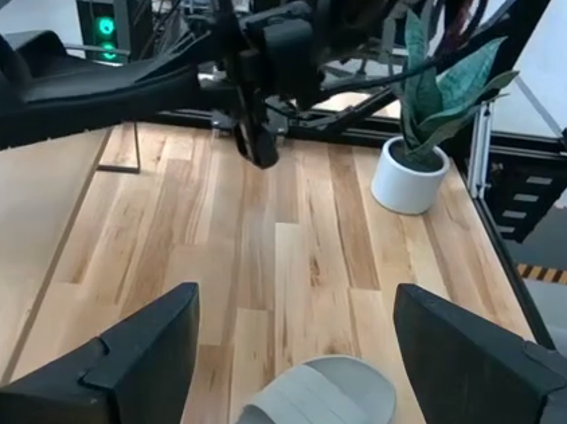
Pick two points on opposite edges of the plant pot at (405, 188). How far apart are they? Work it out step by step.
Real size ≈ 8.8 cm
Opposite edges: (378, 168), (438, 186)
Size in pixels = sqrt((438 - 378)^2 + (186 - 168)^2) = 63 px
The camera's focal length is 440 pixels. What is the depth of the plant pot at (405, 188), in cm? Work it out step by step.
Distance = focal length * real size / size in pixels = 440 * 8.8 / 63 = 61.5 cm
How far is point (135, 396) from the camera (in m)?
0.064
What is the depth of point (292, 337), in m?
0.481
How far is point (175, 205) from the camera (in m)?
0.598
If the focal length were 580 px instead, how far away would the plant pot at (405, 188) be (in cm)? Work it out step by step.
Distance = focal length * real size / size in pixels = 580 * 8.8 / 63 = 81.0 cm
